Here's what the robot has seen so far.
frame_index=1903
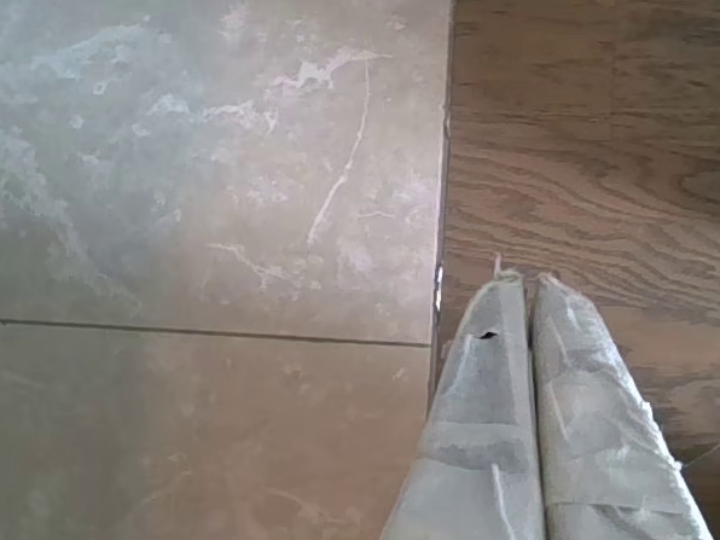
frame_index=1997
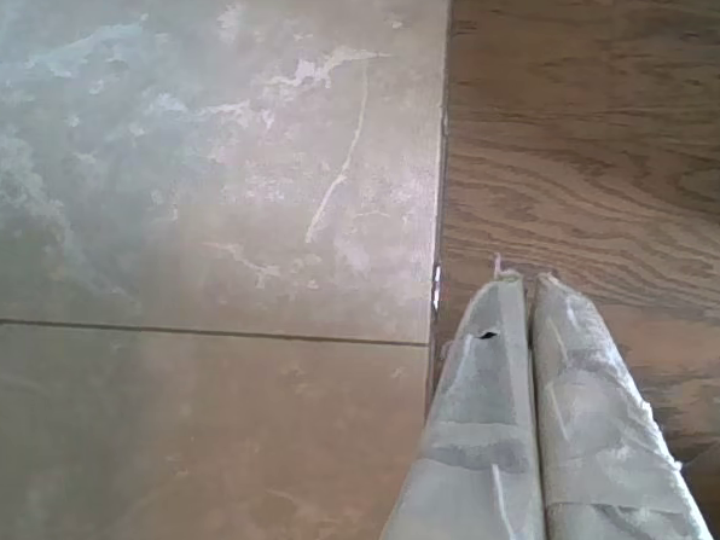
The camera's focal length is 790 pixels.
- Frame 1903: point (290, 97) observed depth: 0.65 metres.
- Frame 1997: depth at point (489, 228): 0.61 metres.
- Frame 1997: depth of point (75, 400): 0.64 metres.
